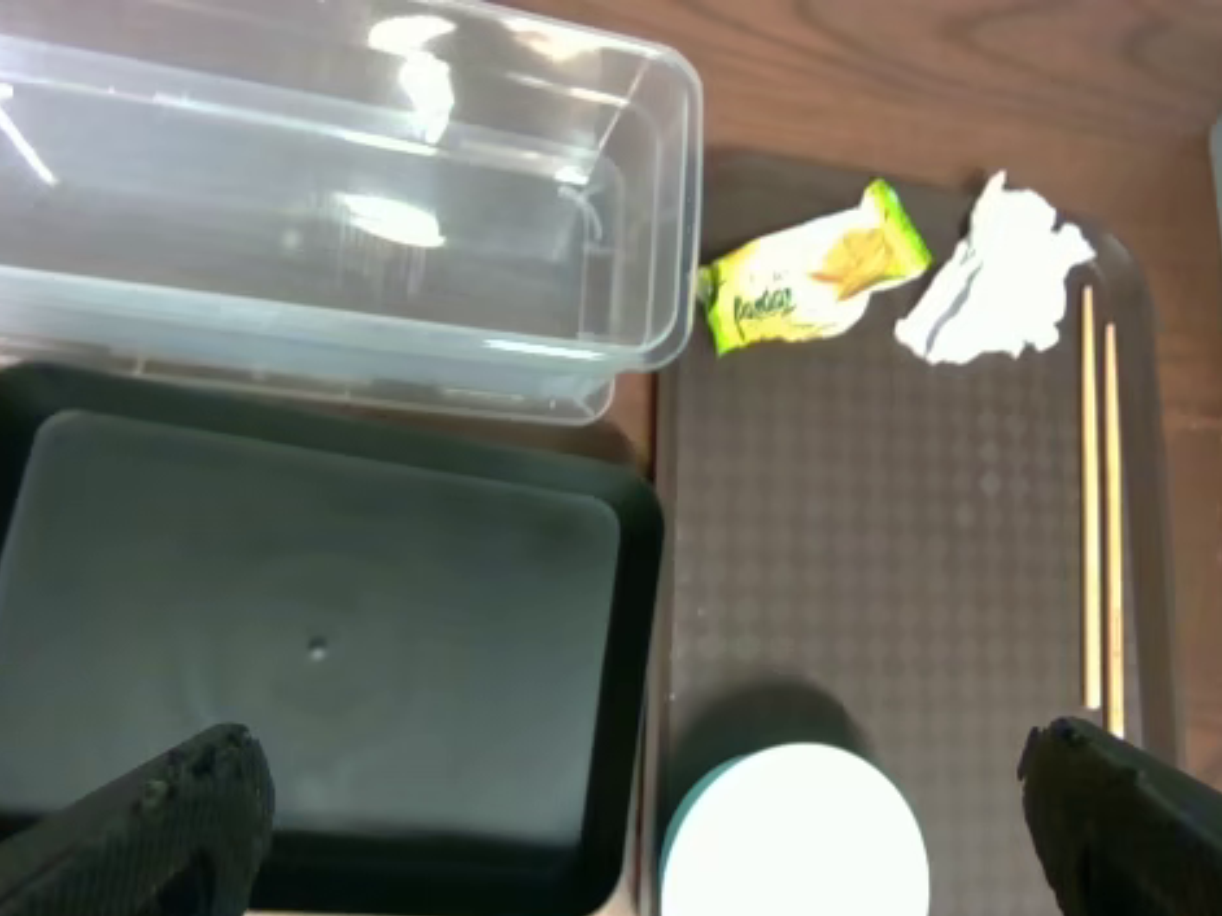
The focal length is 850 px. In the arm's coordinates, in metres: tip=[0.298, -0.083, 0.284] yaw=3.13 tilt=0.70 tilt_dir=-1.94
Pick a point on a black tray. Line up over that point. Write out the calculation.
Black tray: at (206, 559)
Going straight down, the gripper lands at: (447, 666)
Offset right in the picture: about -0.101 m
Offset up in the picture: about 0.043 m
Picture right, in the arm's axes = (cos(yaw), sin(yaw)) = (cos(3.13), sin(3.13)) = (-1.000, 0.012)
Picture up, in the arm's axes = (-sin(yaw), cos(yaw)) = (-0.012, -1.000)
Move = offset right * picture right + offset up * picture up = -0.101 * (-1.000, 0.012) + 0.043 * (-0.012, -1.000) = (0.100, -0.044) m
Target = tip + move = (0.298, -0.083) + (0.100, -0.044) = (0.398, -0.127) m
Distance to move = sqrt(0.100^2 + (-0.044)^2) = 0.109 m
Lined up already (within 0.02 m)? 0.109 >= 0.02, so no
